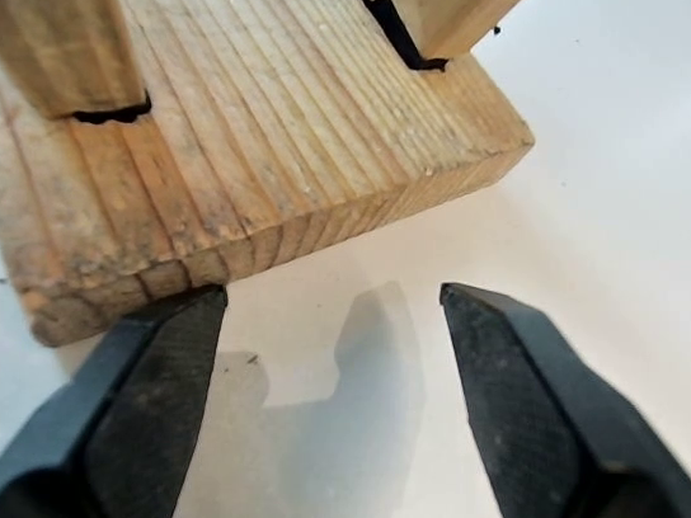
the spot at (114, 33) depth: 0.07 metres
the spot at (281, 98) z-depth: 0.11 metres
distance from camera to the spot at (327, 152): 0.11 metres
